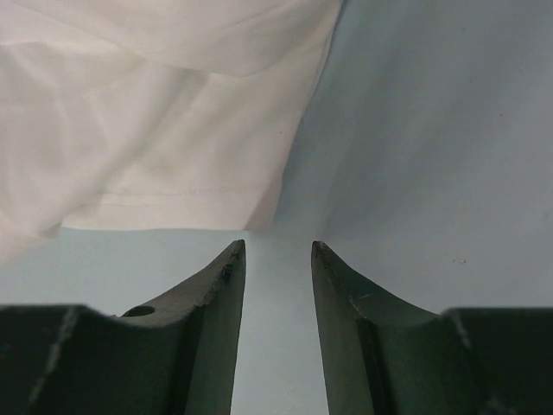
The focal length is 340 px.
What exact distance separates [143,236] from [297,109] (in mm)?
111

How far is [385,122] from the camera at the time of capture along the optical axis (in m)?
0.14

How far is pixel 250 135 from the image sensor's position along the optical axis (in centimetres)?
15.7

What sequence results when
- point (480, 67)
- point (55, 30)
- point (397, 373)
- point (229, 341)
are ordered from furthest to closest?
1. point (55, 30)
2. point (480, 67)
3. point (229, 341)
4. point (397, 373)

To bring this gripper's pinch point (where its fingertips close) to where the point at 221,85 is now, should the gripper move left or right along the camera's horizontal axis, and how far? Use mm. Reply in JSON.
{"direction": "left", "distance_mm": 24}

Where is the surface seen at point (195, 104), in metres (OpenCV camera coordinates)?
(-0.039, -0.046, 0.156)

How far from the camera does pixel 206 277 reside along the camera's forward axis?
0.331 ft

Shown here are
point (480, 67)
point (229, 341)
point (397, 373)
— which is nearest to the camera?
point (397, 373)

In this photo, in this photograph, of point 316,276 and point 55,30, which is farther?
point 55,30

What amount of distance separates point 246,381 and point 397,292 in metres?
0.11

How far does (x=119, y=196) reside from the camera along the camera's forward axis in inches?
7.10

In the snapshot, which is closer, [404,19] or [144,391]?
[144,391]

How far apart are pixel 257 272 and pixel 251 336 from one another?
43 mm

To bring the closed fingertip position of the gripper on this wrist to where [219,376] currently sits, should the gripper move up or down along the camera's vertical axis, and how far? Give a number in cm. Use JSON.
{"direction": "down", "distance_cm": 2.8}

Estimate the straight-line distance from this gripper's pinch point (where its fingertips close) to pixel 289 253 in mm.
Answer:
24

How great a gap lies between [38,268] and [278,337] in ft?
0.54

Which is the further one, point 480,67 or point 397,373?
point 480,67

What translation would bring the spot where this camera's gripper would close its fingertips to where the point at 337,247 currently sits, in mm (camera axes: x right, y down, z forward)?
(29, 4, 14)

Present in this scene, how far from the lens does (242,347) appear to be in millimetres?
198

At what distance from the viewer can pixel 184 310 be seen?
0.07 m

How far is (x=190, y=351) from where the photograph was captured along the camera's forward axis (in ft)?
0.20

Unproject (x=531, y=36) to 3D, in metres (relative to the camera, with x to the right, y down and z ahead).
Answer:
(0.091, -0.060, 0.120)

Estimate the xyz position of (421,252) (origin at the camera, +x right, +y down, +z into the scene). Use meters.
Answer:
(0.065, 0.022, 0.154)

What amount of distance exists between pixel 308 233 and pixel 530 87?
0.11 meters

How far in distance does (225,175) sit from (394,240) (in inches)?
3.37

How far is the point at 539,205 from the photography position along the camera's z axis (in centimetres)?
13.6

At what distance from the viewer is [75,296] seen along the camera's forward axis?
0.22 m
